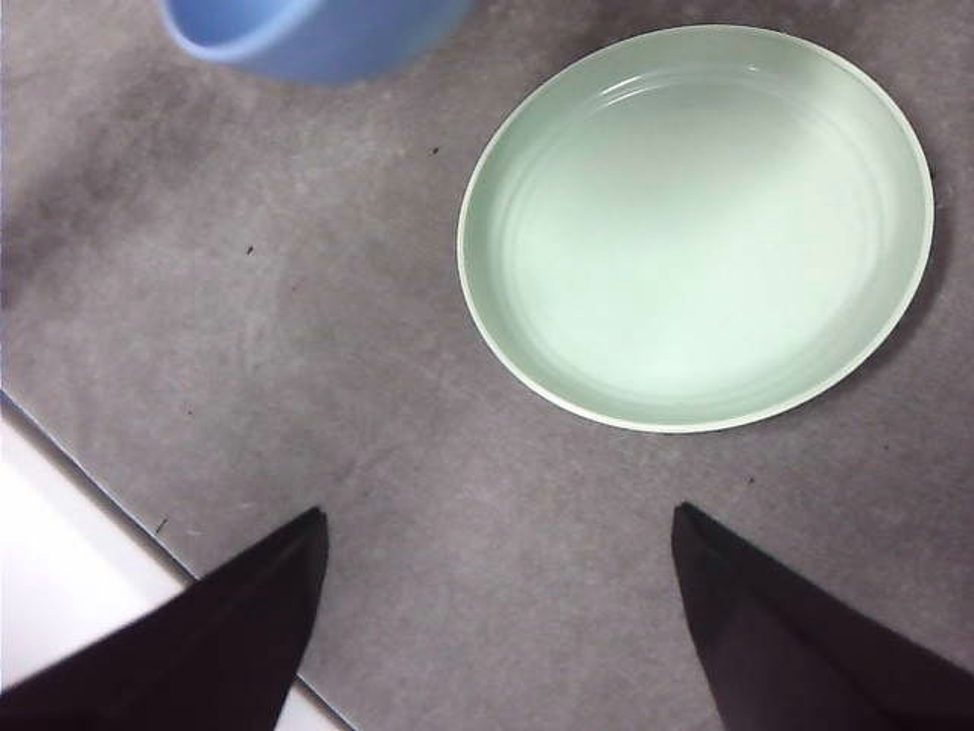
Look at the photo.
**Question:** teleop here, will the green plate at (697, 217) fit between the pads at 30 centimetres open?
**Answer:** yes

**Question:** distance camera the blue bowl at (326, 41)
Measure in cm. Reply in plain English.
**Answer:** The blue bowl at (326, 41) appears at a camera distance of 22.4 centimetres.

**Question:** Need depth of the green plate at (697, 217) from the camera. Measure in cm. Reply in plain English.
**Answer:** The camera sees the green plate at (697, 217) at a depth of 32.3 centimetres.

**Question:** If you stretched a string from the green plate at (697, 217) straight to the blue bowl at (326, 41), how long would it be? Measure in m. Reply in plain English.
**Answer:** The direct distance between the green plate at (697, 217) and the blue bowl at (326, 41) works out to 0.183 metres.

